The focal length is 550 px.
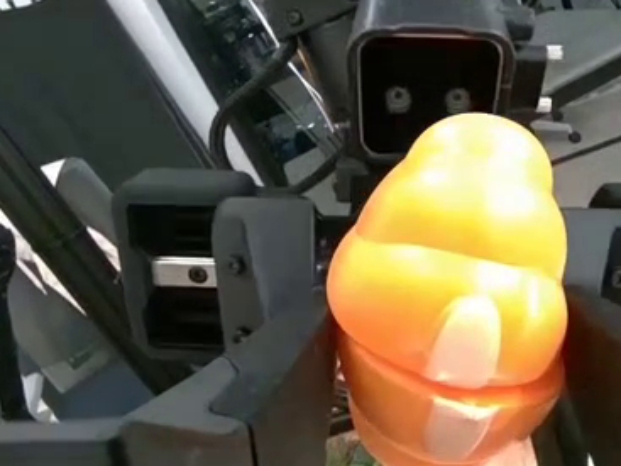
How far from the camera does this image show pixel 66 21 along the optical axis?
3.037 m

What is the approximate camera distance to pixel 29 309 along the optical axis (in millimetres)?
1711

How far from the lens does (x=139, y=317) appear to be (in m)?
0.186

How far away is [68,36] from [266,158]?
127.2 centimetres

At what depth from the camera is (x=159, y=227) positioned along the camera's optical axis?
181 millimetres

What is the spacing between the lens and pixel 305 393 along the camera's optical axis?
81 millimetres

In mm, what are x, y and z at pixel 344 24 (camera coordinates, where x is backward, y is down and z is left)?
(-214, -82, -14)

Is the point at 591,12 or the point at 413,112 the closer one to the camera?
the point at 413,112

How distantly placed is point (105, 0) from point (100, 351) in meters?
2.156

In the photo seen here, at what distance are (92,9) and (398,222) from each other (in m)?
3.460

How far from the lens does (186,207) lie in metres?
0.172

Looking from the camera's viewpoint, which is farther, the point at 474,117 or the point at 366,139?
the point at 366,139

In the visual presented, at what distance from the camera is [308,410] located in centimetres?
8.3

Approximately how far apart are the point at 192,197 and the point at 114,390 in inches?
66.25

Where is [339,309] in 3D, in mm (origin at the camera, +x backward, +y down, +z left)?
(-92, 13, -5)

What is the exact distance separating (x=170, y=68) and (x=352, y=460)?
3228 mm

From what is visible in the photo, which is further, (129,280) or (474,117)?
(129,280)

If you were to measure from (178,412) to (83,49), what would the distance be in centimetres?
336.3

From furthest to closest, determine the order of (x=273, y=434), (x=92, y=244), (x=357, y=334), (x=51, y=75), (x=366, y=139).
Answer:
1. (x=51, y=75)
2. (x=92, y=244)
3. (x=366, y=139)
4. (x=357, y=334)
5. (x=273, y=434)

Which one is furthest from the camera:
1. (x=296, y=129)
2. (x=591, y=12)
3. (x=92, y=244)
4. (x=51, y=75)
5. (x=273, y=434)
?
(x=296, y=129)

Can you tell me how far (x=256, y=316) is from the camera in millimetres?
158

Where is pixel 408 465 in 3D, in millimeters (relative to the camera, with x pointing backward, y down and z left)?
(-99, 42, -18)

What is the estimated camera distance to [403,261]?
8.4 cm
